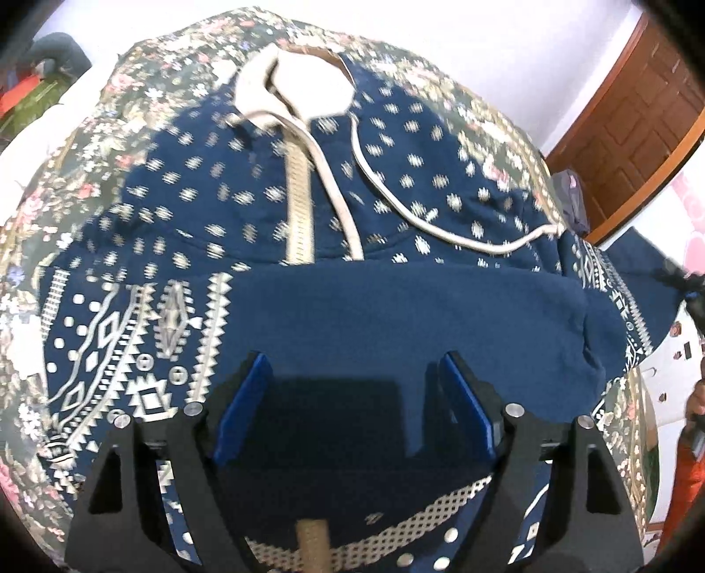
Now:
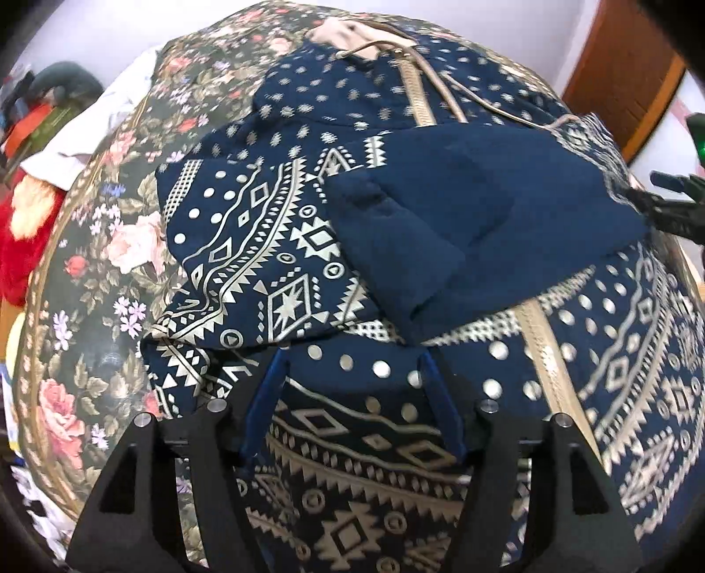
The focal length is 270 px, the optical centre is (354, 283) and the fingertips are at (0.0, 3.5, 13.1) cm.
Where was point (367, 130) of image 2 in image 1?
[220, 259]
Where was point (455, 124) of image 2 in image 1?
[327, 266]
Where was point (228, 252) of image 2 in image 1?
[79, 398]
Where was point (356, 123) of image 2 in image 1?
[210, 246]
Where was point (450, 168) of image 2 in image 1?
[293, 342]
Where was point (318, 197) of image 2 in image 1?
[155, 347]
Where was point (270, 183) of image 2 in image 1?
[121, 312]
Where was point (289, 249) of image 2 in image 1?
[124, 405]
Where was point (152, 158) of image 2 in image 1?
[49, 236]
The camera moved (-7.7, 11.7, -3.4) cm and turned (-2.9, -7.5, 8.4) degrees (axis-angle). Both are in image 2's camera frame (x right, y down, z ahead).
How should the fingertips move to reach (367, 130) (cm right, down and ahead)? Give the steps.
Same point in image 1: (220, 259)
Lens distortion: too large to triangulate
Depth by eye ≈ 20.2 cm
Right of the camera ≈ 1.0 cm
Down from the camera ≈ -12.9 cm
From the fingertips = (right, down, depth) - fingertips = (1.0, -12.9, 20.2) - (0.0, 3.5, 13.1) = (1.0, -16.4, 7.1) cm
Is that point where the fingertips would close? no
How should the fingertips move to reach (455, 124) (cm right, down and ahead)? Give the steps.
Same point in image 1: (327, 266)
Lens distortion: too large to triangulate
Depth by eye ≈ 19.2 cm
Right of the camera ≈ 8.7 cm
Down from the camera ≈ -13.7 cm
From the fingertips = (right, down, depth) - fingertips = (8.7, -13.7, 19.2) - (0.0, 3.5, 13.1) = (8.7, -17.2, 6.1) cm
Is that point where the fingertips would close? no
